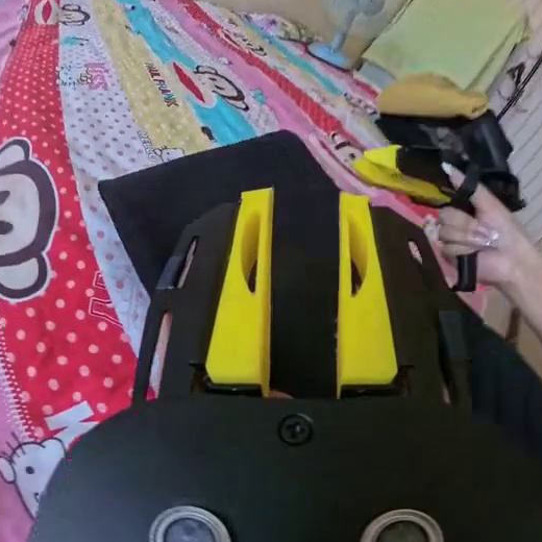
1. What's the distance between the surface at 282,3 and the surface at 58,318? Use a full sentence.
The distance from the surface at 282,3 to the surface at 58,318 is 157.5 centimeters.
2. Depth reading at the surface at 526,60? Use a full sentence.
The camera sees the surface at 526,60 at a depth of 109.8 centimeters.
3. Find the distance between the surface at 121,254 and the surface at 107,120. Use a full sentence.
The estimated distance from the surface at 107,120 to the surface at 121,254 is 23.1 centimeters.
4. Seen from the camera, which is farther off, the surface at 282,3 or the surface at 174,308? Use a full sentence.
Of the pair the surface at 282,3 and the surface at 174,308, the one farther out is the surface at 282,3.
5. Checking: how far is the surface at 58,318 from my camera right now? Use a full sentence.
The surface at 58,318 is at a depth of 22.0 centimeters.
